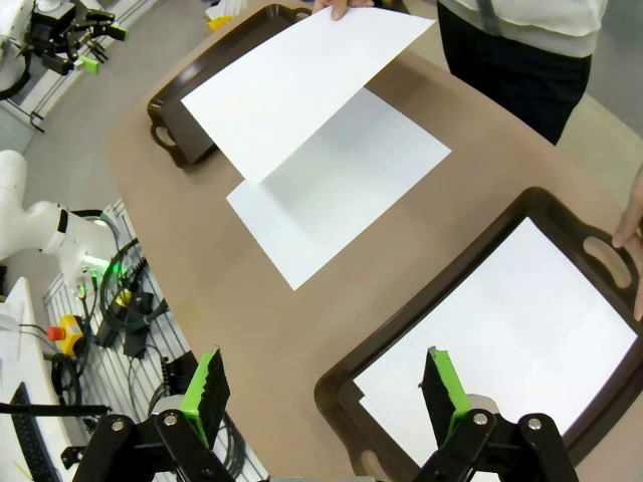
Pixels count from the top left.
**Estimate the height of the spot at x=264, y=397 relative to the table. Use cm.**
0 cm

